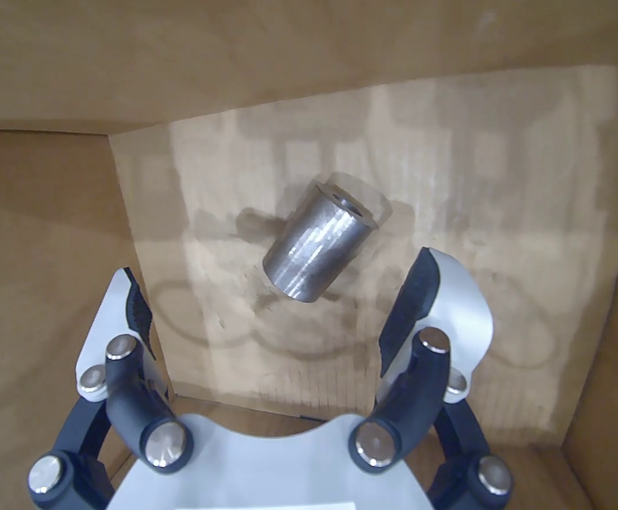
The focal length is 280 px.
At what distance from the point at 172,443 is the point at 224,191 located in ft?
0.46

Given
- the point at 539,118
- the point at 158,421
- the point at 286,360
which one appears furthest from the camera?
the point at 286,360

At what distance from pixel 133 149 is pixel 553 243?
9.95 inches

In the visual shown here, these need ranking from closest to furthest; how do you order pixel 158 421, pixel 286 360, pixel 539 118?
pixel 158 421 < pixel 539 118 < pixel 286 360

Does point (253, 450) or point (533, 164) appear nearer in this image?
point (253, 450)

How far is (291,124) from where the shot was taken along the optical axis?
15.2cm

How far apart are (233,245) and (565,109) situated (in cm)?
19.1

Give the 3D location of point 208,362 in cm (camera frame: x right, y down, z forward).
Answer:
(-8.1, 9.0, 22.6)

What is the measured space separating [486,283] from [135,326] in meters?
0.17

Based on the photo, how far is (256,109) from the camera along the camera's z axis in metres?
0.15

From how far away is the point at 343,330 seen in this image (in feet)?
0.63

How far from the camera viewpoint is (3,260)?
0.12 meters

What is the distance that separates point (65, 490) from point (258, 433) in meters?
0.17

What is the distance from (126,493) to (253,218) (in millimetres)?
138

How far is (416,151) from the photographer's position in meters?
0.15

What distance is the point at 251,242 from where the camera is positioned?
0.18 meters

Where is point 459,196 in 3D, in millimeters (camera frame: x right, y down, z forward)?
(78, -29, 150)

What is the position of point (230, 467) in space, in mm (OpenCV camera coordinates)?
(-18, 48, 63)

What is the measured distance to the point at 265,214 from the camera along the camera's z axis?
173 millimetres

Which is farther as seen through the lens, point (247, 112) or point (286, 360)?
point (286, 360)

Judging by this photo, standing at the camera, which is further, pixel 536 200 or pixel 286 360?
pixel 286 360

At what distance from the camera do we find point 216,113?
0.15 metres

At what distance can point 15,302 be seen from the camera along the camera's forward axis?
0.407 feet
